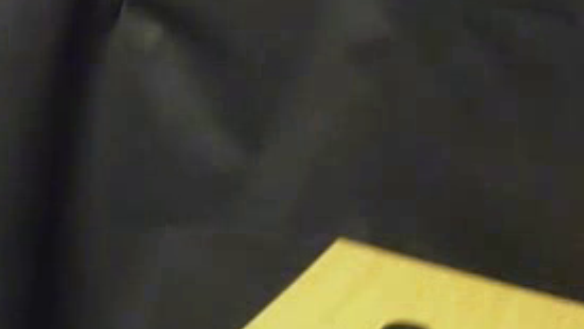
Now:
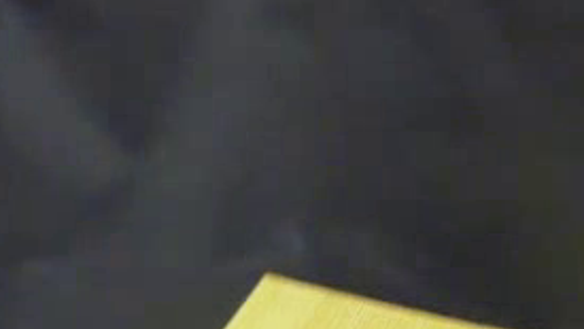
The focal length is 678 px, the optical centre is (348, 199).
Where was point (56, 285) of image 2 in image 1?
[177, 247]
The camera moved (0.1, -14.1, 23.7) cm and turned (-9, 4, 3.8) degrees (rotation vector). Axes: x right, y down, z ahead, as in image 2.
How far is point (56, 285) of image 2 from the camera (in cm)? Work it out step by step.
Same point in image 1: (177, 247)
Lens distortion: too large to triangulate
Depth by eye ≈ 60.8 cm
